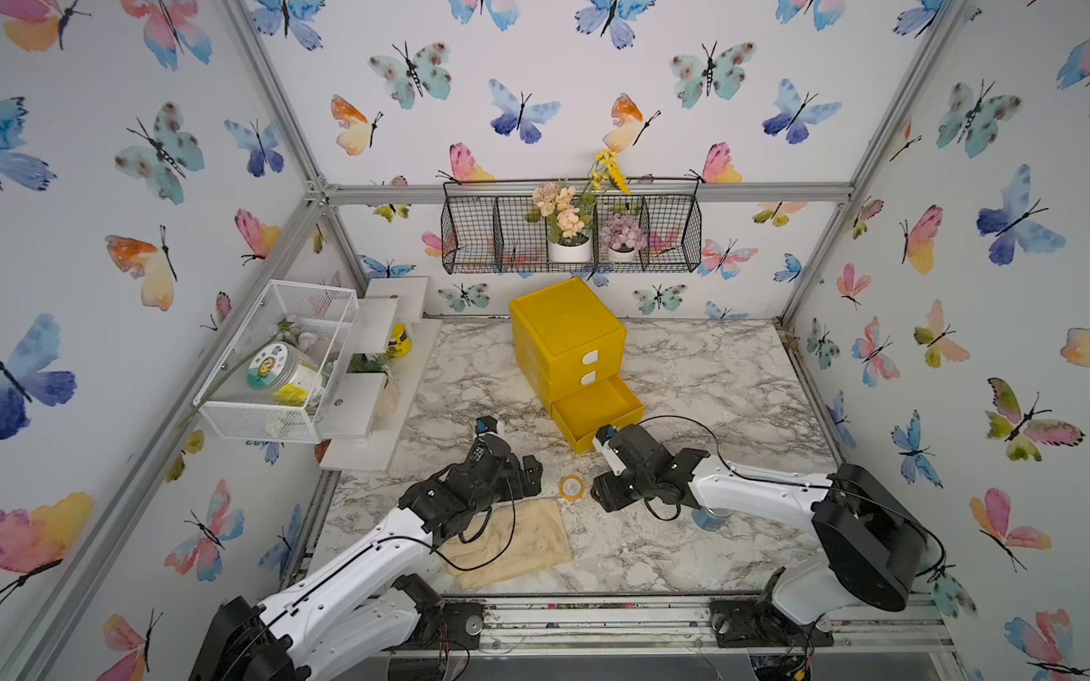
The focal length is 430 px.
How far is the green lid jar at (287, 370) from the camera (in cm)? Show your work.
Opposite edges: (278, 391), (296, 350)
Actual span ~ 6.6 cm
Span in pixels = sqrt((296 - 278)**2 + (391 - 350)**2) = 45 px
Depth = focal length * actual span / span in pixels = 430 * 6.6 / 45 = 63.1 cm
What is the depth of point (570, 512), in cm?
88.4
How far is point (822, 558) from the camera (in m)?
0.54
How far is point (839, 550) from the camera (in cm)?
44.3
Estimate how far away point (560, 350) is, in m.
0.87
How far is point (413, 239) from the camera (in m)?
1.07
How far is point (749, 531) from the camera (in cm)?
86.2
